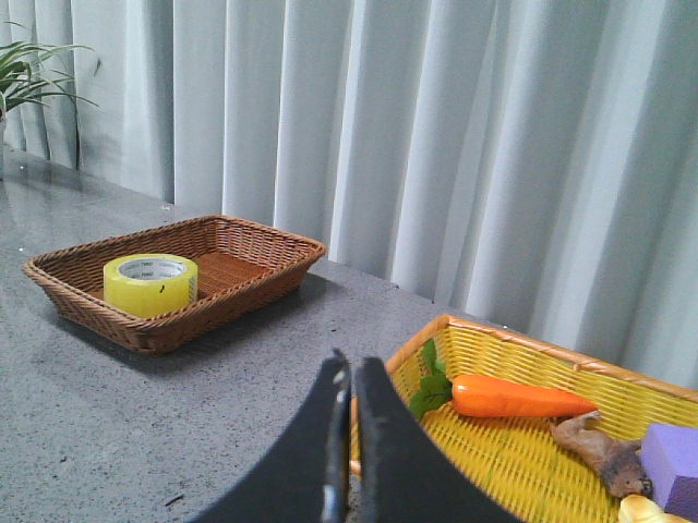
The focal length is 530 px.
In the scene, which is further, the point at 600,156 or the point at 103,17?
the point at 103,17

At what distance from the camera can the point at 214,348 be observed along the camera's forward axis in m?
0.630

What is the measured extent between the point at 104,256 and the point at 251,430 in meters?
0.371

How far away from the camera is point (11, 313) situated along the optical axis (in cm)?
66.1

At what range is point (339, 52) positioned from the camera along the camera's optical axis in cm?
84.6

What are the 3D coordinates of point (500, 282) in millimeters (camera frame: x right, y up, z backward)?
(211, -47, -768)

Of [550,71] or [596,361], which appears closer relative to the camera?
[596,361]

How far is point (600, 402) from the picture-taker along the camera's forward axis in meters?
0.538

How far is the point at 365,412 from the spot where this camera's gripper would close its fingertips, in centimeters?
2.9

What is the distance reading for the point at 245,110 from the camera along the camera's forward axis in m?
0.945

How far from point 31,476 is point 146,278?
30.1cm

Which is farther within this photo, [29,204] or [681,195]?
[29,204]

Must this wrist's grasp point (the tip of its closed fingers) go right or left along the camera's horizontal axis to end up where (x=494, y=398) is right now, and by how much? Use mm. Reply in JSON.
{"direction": "right", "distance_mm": 138}

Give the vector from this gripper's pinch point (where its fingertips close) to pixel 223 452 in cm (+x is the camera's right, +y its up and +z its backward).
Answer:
(-11.6, -14.7, -35.7)

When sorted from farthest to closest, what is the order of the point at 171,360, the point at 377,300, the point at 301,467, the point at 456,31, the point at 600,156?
the point at 377,300
the point at 456,31
the point at 600,156
the point at 171,360
the point at 301,467

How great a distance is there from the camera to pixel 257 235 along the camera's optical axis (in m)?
0.856

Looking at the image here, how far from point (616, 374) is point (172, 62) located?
3.184 ft

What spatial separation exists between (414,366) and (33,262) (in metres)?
0.469

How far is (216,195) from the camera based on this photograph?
108.1cm

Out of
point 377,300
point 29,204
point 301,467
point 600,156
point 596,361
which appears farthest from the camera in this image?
point 29,204

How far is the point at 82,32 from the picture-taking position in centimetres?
117.8

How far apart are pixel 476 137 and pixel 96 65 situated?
0.882 meters

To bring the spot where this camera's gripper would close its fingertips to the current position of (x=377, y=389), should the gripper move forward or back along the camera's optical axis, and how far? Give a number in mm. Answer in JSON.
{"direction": "back", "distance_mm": 22}

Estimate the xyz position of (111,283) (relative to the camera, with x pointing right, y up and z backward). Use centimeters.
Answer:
(-28.5, -4.0, -63.3)

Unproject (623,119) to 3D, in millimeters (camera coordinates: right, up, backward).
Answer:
(310, 150, -619)

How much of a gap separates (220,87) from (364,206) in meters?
0.370

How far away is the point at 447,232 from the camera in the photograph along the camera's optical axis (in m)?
0.814
